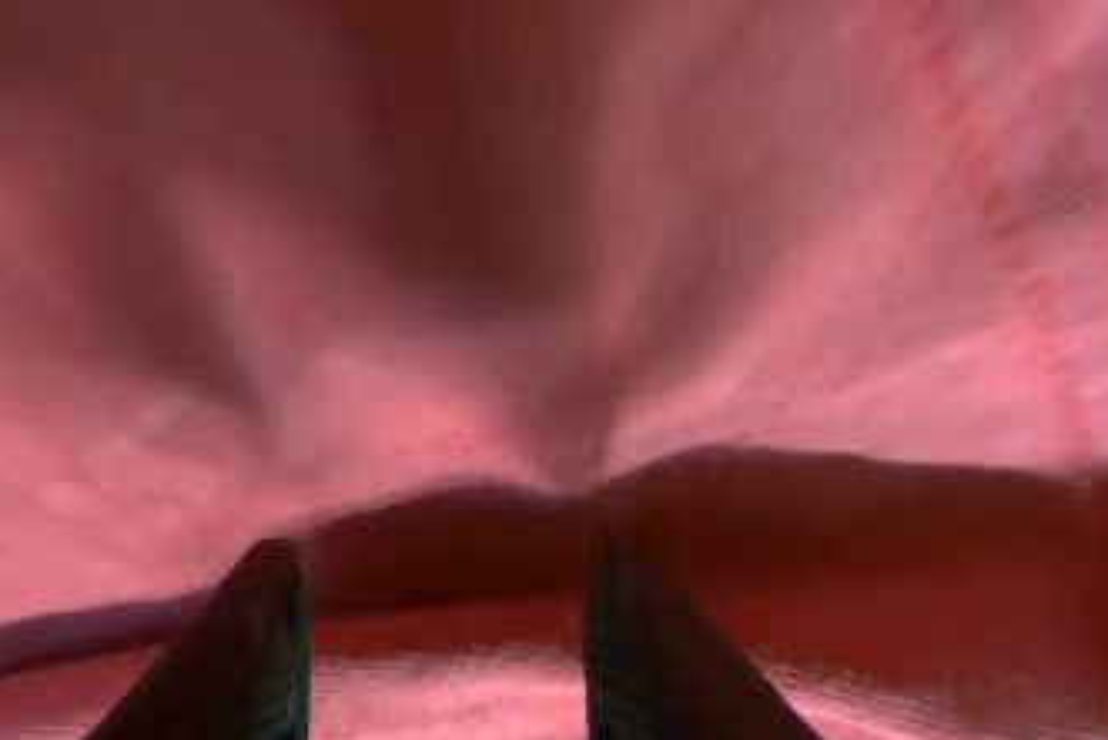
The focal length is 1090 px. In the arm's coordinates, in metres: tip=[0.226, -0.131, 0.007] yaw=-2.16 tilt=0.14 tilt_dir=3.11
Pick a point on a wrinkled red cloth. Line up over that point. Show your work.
Wrinkled red cloth: at (400, 92)
Where the gripper would land: (426, 494)
Error right in the image ≈ -0.002 m
Error up in the image ≈ 0.044 m
Image right, in the arm's axes = (cos(yaw), sin(yaw)) = (cos(-2.16), sin(-2.16)) = (-0.556, -0.831)
Image up, in the arm's axes = (-sin(yaw), cos(yaw)) = (0.831, -0.556)
Move = error right · image right + error up · image up = -0.002 · (-0.556, -0.831) + 0.044 · (0.831, -0.556) = (0.038, -0.023) m
Target = tip + move = (0.226, -0.131) + (0.038, -0.023) = (0.264, -0.154) m
Length of the move = √(0.038² + (-0.023)²) = 0.044 m
Lined up already (within 0.02 m)? 0.044 ≥ 0.02, so no
